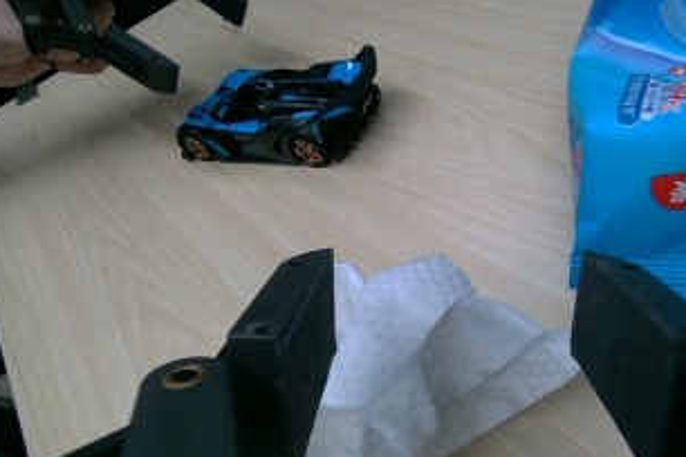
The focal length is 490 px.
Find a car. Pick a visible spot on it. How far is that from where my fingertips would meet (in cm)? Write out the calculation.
Where the fingertips would meet: at (445, 277), depth ≈ 11.2 cm
Car: at (288, 117), depth ≈ 26.6 cm
Forward = object depth - fingertip depth = 26.6 - 11.2 = 15.4 cm
Right of the fingertips ≈ -7.4 cm
Down from the fingertips ≈ -7.8 cm
Distance = sqrt(forward^2 + right^2 + down^2) = sqrt(15.4^2 + (-7.4)^2 + (-7.8)^2) = 18.8 cm
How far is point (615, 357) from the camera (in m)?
0.085
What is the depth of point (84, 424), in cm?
20.4
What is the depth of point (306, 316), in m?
0.081
